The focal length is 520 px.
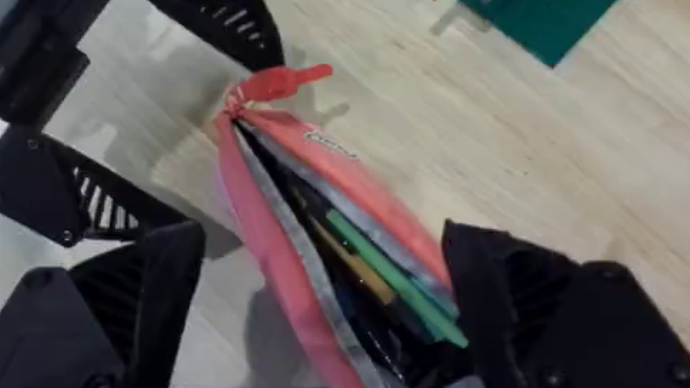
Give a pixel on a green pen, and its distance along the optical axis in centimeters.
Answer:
[397, 276], 29.0 centimeters

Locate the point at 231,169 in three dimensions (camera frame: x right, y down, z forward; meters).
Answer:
(-0.064, -0.013, 0.287)

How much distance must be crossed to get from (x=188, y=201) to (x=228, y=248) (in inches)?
1.82

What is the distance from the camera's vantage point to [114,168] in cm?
38.0

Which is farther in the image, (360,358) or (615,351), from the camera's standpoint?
(360,358)

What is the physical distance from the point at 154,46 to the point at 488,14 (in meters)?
0.25

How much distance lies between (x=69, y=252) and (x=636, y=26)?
0.44 m

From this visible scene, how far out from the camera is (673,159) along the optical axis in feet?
1.17

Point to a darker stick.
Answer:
[343,284]

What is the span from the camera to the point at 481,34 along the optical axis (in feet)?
1.26

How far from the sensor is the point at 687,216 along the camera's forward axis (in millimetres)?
348

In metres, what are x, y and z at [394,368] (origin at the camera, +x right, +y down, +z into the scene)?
(0.029, 0.103, 0.306)

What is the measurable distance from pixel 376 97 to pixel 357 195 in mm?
127

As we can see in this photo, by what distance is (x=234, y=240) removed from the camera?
364mm

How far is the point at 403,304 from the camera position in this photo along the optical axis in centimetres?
31.1

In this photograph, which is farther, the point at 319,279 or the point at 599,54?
the point at 599,54

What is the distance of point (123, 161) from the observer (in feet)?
1.25

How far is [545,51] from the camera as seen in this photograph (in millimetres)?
376

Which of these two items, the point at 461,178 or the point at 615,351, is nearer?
the point at 615,351
